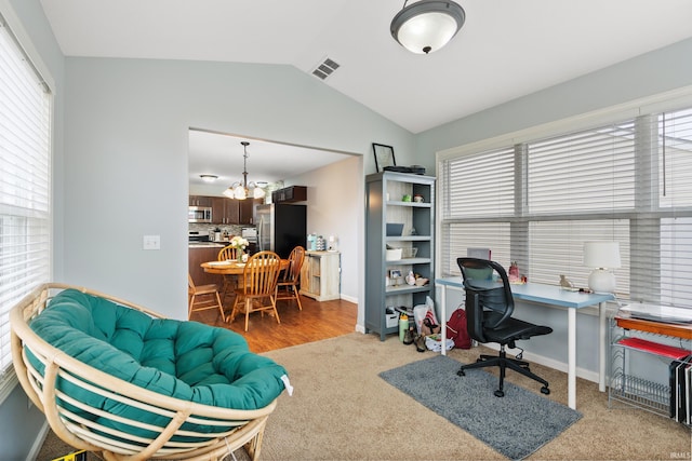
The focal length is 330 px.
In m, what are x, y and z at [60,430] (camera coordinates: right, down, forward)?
(-0.89, 0.62, 1.02)

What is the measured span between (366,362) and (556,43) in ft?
9.62

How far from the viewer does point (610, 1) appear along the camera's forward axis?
2.01 meters

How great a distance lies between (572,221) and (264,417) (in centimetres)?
278

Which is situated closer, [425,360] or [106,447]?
[106,447]

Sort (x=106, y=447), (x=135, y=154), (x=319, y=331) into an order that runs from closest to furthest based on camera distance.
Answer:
(x=106, y=447), (x=135, y=154), (x=319, y=331)

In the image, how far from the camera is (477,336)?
2.46m

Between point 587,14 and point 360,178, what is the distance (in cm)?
232

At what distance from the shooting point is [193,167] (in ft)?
20.2

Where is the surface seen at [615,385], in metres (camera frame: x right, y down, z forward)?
(1.99, 1.15, 2.42)

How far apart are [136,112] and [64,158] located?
1.96 ft

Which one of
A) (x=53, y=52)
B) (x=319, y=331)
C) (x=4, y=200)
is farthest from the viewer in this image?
(x=319, y=331)

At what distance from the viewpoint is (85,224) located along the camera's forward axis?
7.97ft

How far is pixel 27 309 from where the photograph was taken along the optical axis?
1448 mm

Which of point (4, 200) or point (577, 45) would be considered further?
point (577, 45)

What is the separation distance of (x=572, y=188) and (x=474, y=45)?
1.42 metres

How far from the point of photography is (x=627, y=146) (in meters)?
2.43

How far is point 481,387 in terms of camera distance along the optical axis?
8.07 ft

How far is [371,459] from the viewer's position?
5.55ft

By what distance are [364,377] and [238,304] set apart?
101 inches

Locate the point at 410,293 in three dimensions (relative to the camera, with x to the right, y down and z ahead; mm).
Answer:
(773, 753, 3941)

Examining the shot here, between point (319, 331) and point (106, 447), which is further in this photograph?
point (319, 331)

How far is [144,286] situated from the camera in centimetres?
262
